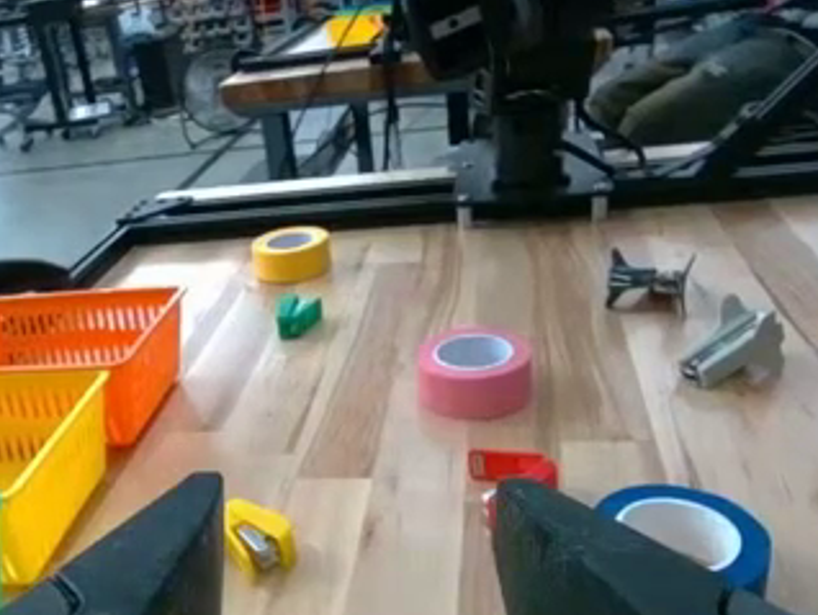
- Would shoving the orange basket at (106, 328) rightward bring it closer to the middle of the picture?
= yes
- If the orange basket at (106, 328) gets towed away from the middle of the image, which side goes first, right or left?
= left
